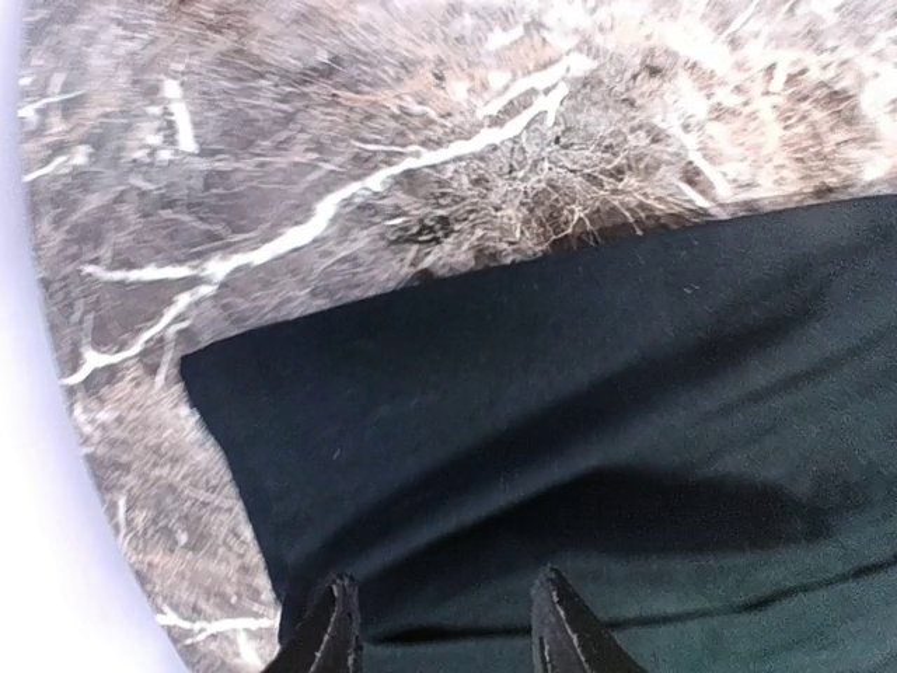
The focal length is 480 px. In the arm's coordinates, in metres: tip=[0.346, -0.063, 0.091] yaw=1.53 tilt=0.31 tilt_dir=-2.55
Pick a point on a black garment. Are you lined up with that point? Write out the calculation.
Black garment: pixel (655, 414)
Spot straight below the gripper: (486, 457)
Gap right in the image ≈ 0.057 m
Gap up in the image ≈ 0.018 m
Image right, in the arm's axes = (cos(yaw), sin(yaw)) = (cos(1.53), sin(1.53)) = (0.041, 0.999)
Image up, in the arm's axes = (-sin(yaw), cos(yaw)) = (-0.999, 0.041)
Move = gap right · image right + gap up · image up = 0.057 · (0.041, 0.999) + 0.018 · (-0.999, 0.041) = (-0.016, 0.058) m
Target = tip + move = (0.346, -0.063) + (-0.016, 0.058) = (0.330, -0.005) m
Length of the move = √((-0.016)² + 0.058²) = 0.060 m
Lined up (within 0.02 m)? 0.060 ≥ 0.02, so no
